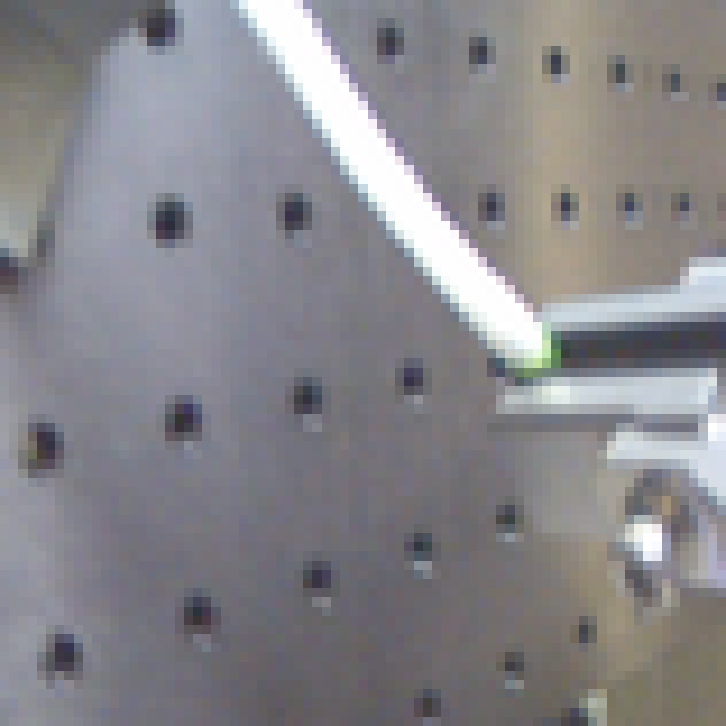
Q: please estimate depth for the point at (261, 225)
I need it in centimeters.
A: 16.7 centimeters
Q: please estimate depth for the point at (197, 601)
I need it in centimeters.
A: 16.3 centimeters
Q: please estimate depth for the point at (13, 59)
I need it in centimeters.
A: 13.5 centimeters
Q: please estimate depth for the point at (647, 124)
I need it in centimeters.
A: 23.7 centimeters
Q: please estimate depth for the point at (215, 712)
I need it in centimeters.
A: 16.0 centimeters
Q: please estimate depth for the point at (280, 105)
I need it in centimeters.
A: 16.9 centimeters
